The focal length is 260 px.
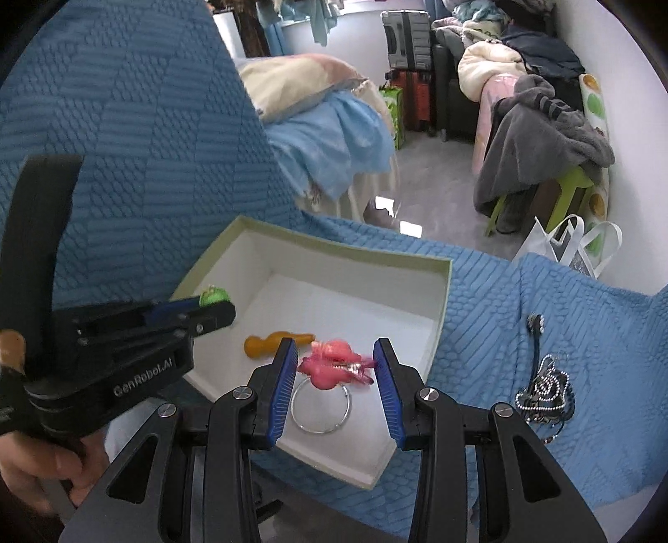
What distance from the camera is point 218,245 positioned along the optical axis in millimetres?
270

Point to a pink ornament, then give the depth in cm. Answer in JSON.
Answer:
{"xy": [334, 364], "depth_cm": 10.6}

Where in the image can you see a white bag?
(564,247)

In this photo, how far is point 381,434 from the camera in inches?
8.46

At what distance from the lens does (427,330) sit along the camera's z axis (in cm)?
26.8

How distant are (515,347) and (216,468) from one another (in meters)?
0.299

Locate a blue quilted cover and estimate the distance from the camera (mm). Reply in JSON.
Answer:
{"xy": [522, 301], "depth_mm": 254}

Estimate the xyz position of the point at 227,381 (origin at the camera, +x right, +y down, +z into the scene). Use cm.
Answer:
(-12.6, 12.4, 27.6)

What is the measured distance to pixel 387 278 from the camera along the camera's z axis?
0.238m

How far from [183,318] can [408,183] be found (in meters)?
1.169

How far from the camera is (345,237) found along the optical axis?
381 millimetres

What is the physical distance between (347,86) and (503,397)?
25.90 inches

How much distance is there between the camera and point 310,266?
0.289 meters

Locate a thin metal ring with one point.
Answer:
(322,412)

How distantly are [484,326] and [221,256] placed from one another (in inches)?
12.46

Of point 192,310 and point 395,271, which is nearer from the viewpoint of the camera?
point 192,310

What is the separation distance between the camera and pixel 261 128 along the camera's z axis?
29.4 cm

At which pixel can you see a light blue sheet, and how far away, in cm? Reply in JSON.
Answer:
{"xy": [330, 146], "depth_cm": 44.9}

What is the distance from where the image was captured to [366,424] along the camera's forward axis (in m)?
0.225

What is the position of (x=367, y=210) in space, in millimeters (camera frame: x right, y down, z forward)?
(150, -285, 1036)

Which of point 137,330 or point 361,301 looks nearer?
point 137,330
